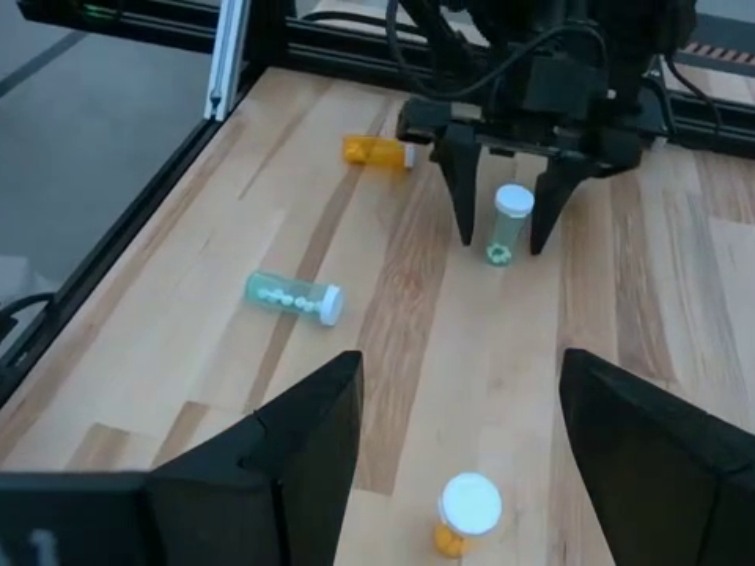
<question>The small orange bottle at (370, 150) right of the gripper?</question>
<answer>no</answer>
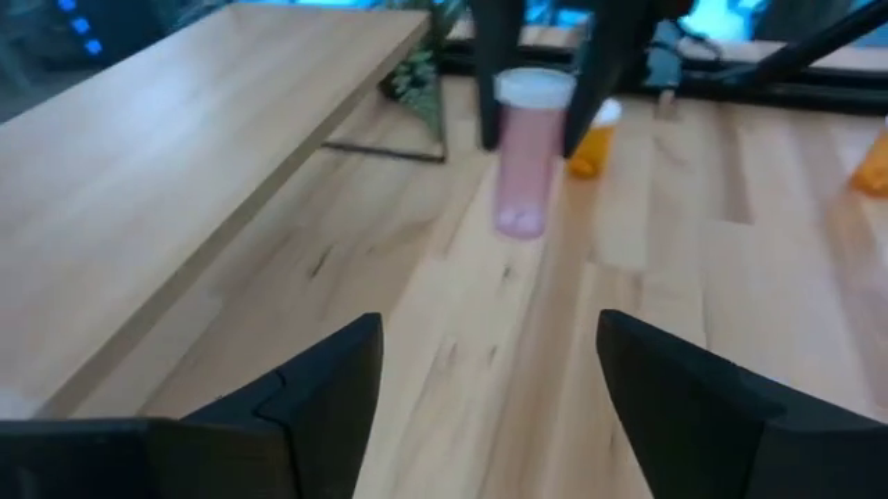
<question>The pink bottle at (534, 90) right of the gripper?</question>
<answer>yes</answer>
